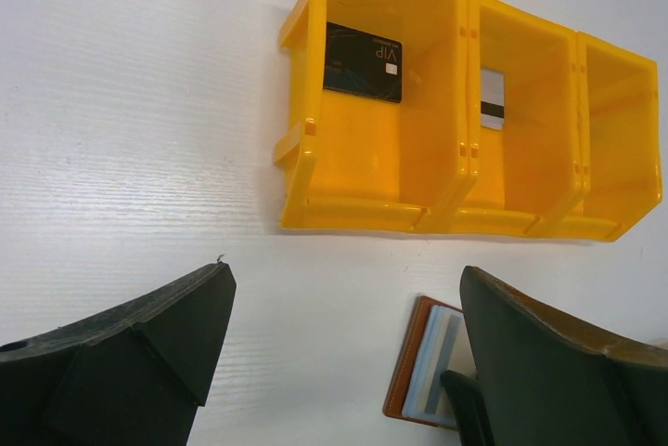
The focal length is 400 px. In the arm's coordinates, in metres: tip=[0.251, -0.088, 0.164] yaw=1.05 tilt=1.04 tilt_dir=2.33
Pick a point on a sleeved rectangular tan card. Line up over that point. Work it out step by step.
Sleeved rectangular tan card: at (425, 302)
Spot straight below the gripper: (260, 266)
Gap right in the image ≈ 0.142 m
Gap up in the image ≈ -0.031 m
Image right, in the arm's axes = (cos(yaw), sin(yaw)) = (cos(1.05), sin(1.05)) = (0.498, 0.867)
Image up, in the arm's axes = (-sin(yaw), cos(yaw)) = (-0.867, 0.498)
Move = gap right · image right + gap up · image up = 0.142 · (0.498, 0.867) + (-0.031) · (-0.867, 0.498) = (0.098, 0.108) m
Target = tip + move = (0.251, -0.088) + (0.098, 0.108) = (0.349, 0.020) m
Distance to move = √(0.098² + 0.108²) = 0.146 m
Lined up to begin with (within 0.02 m)? 0.146 ≥ 0.02, so no
